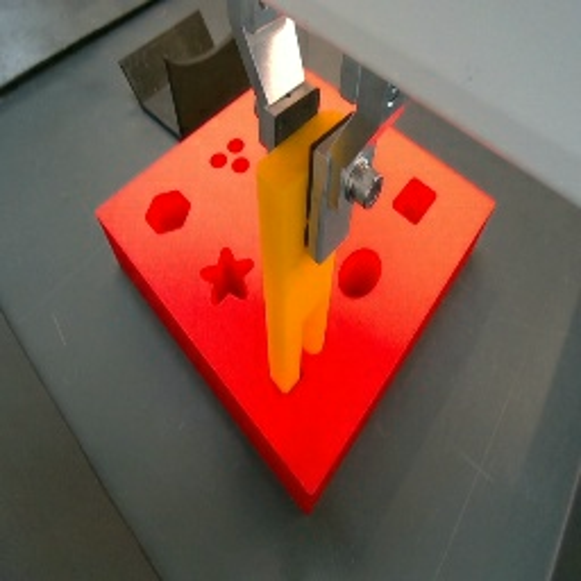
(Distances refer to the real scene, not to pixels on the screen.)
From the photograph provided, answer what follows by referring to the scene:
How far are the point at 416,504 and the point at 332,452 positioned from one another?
7.8cm

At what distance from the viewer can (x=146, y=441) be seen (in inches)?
9.89

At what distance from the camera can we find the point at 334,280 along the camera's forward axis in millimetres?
249

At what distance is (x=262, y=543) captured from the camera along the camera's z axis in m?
0.223

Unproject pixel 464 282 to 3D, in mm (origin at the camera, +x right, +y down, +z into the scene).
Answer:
(158, -7, 309)

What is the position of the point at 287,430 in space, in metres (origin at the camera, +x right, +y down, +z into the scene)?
(0.002, 0.059, 0.204)

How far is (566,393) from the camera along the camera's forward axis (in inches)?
10.40

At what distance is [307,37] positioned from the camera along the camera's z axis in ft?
1.603

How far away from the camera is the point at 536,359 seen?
276 millimetres

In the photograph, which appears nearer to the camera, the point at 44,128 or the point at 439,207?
the point at 439,207

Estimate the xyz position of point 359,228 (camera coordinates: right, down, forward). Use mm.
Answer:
(58, -37, 270)

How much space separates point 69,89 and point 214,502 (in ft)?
1.388

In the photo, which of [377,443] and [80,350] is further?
[80,350]

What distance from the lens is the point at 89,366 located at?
0.277 metres

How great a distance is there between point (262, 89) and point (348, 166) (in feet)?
0.116

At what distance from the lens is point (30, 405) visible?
23.7 centimetres

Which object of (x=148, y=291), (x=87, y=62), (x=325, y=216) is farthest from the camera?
(x=87, y=62)

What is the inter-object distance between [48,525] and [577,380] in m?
0.363

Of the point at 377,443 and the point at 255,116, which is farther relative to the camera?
the point at 255,116

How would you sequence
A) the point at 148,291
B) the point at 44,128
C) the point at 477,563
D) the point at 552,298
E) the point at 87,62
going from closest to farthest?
1. the point at 477,563
2. the point at 148,291
3. the point at 552,298
4. the point at 44,128
5. the point at 87,62

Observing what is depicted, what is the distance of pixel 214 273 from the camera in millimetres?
260

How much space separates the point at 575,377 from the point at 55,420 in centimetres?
38.0

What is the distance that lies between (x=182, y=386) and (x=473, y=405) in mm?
217
